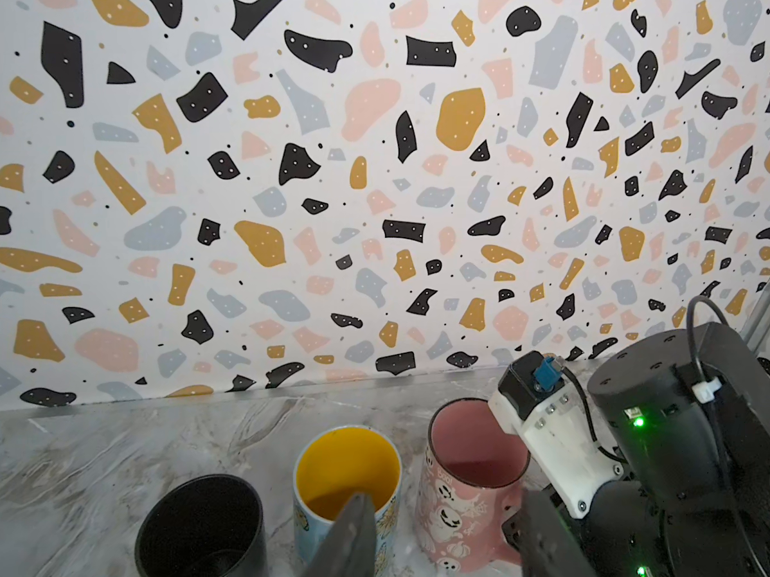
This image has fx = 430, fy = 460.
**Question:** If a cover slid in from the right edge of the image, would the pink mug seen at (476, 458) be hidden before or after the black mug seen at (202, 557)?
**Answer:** before

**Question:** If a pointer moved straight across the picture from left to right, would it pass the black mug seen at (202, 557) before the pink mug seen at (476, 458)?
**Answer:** yes

